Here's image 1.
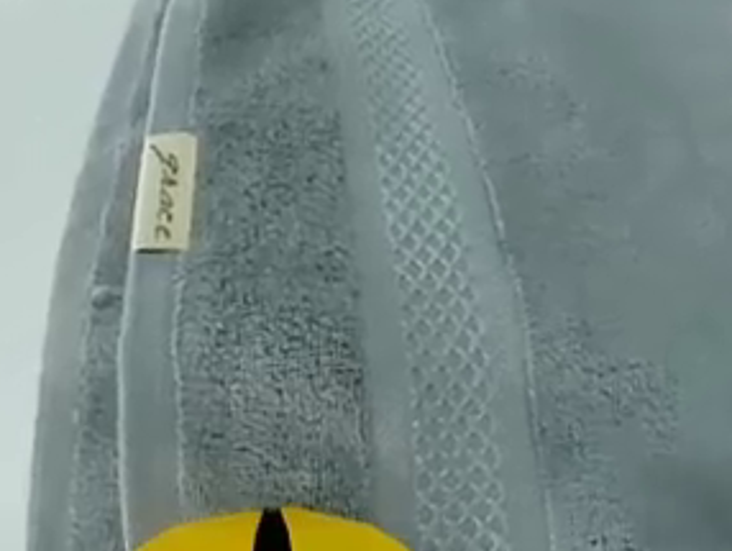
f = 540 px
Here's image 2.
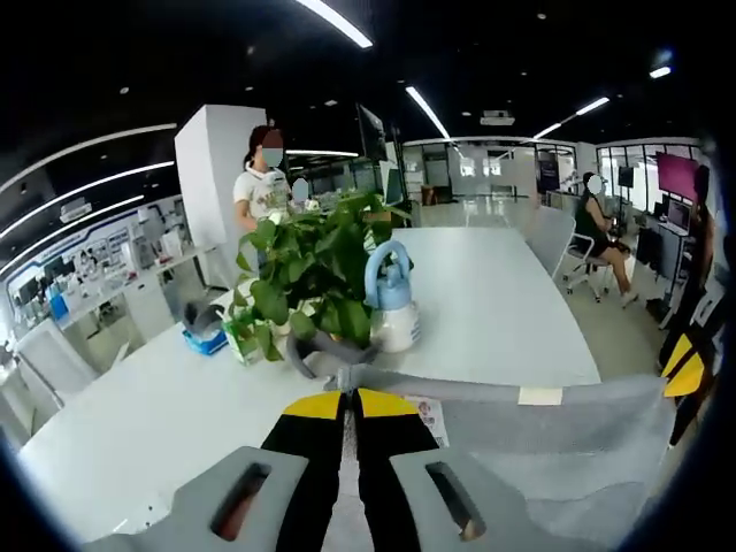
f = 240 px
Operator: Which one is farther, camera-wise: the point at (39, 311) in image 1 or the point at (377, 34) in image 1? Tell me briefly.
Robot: The point at (377, 34) in image 1 is further away.
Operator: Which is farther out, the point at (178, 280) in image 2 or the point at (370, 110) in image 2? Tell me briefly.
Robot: The point at (178, 280) in image 2 is deeper.
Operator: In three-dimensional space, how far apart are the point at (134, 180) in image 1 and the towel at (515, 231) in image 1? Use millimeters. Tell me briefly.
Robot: approx 113 millimeters
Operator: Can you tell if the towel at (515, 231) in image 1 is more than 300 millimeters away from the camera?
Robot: no
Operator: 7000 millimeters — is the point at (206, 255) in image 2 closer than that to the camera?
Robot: yes
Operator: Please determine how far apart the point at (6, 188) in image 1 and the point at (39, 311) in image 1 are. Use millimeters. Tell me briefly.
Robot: ~54 millimeters
